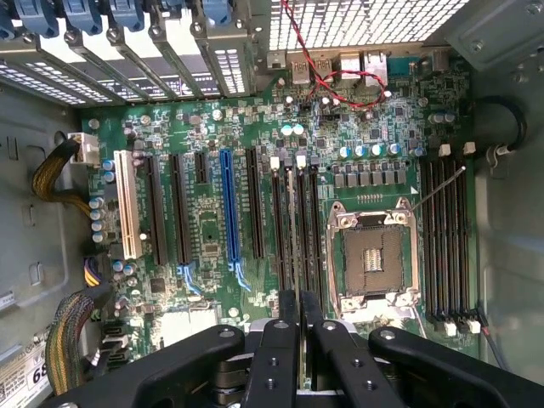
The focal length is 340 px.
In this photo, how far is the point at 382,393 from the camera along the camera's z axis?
0.236 ft

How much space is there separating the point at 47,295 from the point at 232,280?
0.134 m

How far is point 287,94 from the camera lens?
10.83 inches

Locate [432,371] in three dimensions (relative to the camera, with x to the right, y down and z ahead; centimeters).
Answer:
(4.3, 4.4, 8.8)

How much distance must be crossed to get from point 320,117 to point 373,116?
0.147 feet

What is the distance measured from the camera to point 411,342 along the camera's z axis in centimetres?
9.9

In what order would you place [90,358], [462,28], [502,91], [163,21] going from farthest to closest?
[90,358], [502,91], [462,28], [163,21]

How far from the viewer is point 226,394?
0.098 metres

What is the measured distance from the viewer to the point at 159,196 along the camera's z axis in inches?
10.78

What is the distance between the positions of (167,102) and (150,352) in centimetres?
21.2

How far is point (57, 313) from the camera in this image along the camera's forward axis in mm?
202

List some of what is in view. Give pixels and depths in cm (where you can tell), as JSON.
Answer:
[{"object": "motherboard", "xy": [191, 127], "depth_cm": 27.6}, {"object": "CPU socket", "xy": [372, 260], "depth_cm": 28.4}, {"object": "wires", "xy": [321, 76]}]

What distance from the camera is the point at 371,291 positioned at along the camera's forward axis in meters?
0.285

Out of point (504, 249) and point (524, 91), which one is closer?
point (524, 91)

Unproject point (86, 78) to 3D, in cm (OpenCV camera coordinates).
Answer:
(-11.7, -8.2, 20.9)

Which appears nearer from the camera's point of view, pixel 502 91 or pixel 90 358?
pixel 502 91

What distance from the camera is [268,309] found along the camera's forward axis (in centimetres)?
28.6

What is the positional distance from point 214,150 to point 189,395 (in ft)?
0.696
